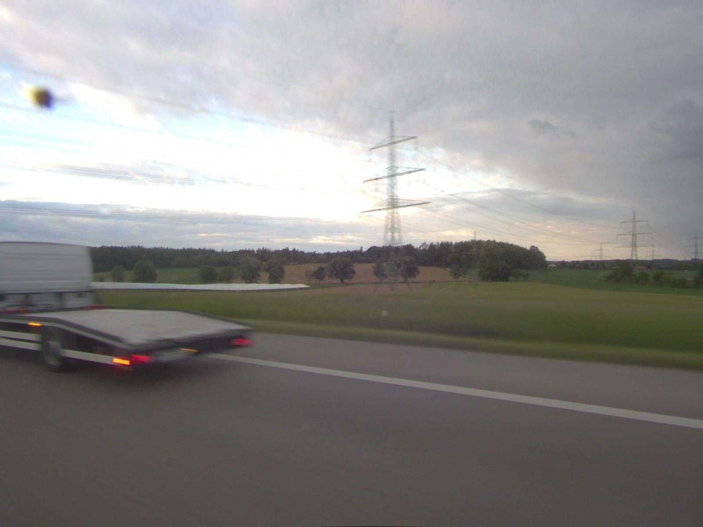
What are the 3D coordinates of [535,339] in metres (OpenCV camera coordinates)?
(4.26, 1.68, 9.77)

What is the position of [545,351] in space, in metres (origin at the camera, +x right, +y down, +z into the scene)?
(3.70, 1.61, 8.05)

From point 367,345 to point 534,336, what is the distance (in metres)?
3.96

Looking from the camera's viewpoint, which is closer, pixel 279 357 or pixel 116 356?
pixel 116 356

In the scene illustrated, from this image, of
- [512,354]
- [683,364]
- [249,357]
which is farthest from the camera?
[512,354]

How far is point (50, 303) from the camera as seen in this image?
7.04 meters

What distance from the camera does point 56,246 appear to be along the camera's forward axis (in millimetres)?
8549

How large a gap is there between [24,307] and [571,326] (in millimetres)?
11088

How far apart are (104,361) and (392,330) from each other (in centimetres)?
743

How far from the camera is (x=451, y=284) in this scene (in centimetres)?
1848

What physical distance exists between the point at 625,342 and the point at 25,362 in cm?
1142

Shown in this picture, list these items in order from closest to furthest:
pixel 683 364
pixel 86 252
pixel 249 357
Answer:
1. pixel 249 357
2. pixel 683 364
3. pixel 86 252

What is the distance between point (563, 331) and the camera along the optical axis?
10.0 metres

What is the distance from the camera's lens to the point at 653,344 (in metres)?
8.60

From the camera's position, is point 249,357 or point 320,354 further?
point 320,354

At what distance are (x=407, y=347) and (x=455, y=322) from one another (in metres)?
2.44

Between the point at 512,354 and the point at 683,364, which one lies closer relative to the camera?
the point at 683,364

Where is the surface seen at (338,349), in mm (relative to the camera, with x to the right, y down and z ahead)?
(-257, 1705, 8876)

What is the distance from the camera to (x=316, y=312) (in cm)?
1392

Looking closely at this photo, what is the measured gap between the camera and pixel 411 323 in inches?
462

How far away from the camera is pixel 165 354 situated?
17.2 ft

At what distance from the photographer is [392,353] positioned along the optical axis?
8.33 meters

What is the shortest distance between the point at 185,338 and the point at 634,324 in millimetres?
10176
